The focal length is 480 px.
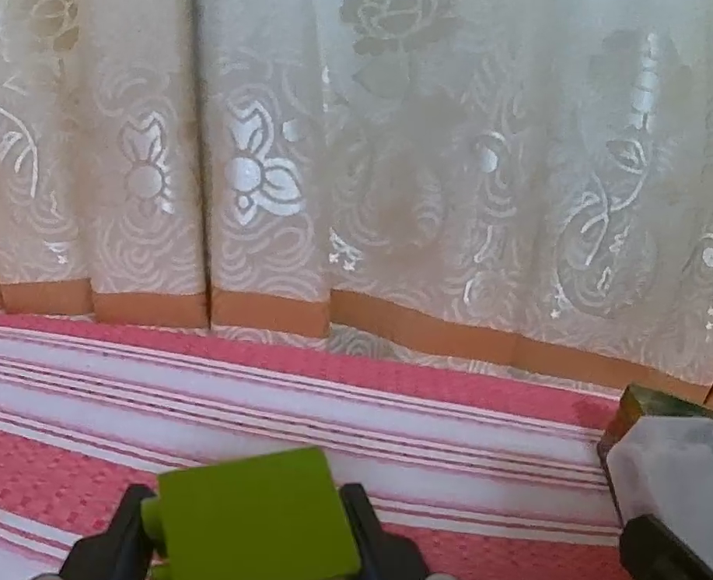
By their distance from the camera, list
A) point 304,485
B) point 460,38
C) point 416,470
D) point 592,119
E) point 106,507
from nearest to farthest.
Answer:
point 304,485 < point 106,507 < point 416,470 < point 460,38 < point 592,119

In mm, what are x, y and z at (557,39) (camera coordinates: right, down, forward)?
(160, -191, 301)

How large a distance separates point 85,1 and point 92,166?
0.125 meters

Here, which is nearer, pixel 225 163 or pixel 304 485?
pixel 304 485

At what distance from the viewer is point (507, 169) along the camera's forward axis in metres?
0.310

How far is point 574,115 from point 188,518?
1.179ft

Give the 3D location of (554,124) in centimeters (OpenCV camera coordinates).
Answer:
(15.5, -12.8, 32.5)

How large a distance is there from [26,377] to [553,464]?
35.4 centimetres

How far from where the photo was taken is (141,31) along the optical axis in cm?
25.3

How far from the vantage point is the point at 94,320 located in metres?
0.342

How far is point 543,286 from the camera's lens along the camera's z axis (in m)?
0.363

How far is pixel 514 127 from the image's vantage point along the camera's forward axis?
298 millimetres

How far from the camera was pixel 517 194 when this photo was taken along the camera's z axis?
0.318 m

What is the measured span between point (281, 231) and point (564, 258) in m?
0.218

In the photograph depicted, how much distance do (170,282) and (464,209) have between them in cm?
21.9

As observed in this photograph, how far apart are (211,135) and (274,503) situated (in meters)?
0.256

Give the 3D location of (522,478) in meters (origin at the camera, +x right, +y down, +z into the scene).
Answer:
(0.105, 0.106, 0.258)

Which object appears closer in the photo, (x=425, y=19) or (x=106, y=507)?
(x=106, y=507)

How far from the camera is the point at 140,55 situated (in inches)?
10.23

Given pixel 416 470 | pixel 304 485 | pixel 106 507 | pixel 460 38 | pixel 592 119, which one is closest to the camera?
pixel 304 485

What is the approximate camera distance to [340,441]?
26.0 centimetres

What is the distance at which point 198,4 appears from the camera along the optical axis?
25.4 centimetres

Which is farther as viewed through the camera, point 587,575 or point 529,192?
point 529,192
